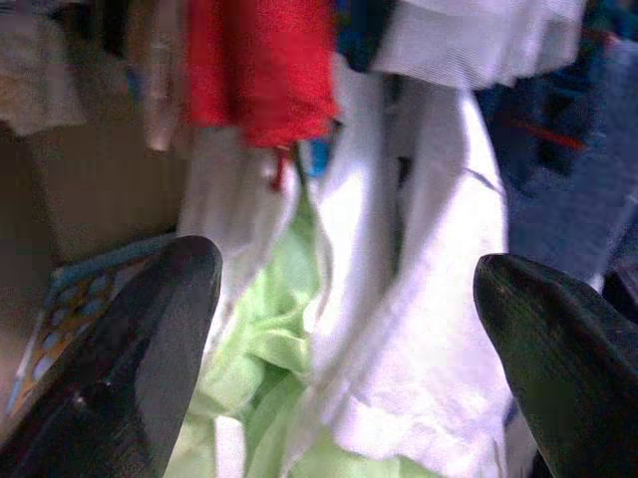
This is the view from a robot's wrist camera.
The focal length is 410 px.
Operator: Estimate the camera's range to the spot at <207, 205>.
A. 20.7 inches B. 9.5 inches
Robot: B
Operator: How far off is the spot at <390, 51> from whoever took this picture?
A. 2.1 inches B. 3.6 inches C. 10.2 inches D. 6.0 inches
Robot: D
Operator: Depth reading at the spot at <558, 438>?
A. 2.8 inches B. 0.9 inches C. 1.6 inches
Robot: A
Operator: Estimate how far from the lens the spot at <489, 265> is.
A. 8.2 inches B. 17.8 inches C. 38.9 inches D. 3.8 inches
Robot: D
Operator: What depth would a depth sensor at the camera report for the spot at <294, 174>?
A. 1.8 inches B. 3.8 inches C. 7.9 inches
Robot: C
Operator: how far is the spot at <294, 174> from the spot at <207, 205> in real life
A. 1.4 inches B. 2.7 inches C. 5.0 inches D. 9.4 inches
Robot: B
